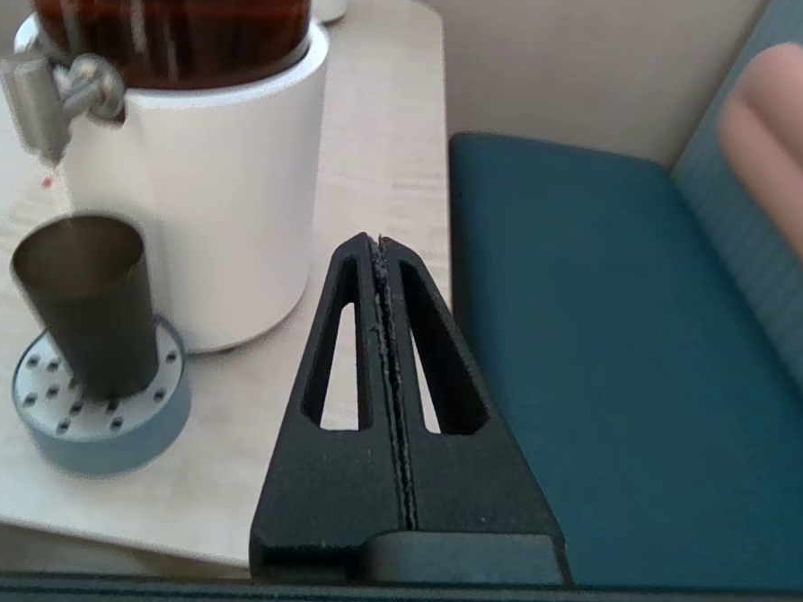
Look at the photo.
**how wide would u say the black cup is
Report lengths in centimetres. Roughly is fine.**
7 cm.

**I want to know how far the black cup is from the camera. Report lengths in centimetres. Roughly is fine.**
38 cm.

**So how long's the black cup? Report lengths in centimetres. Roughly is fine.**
13 cm.

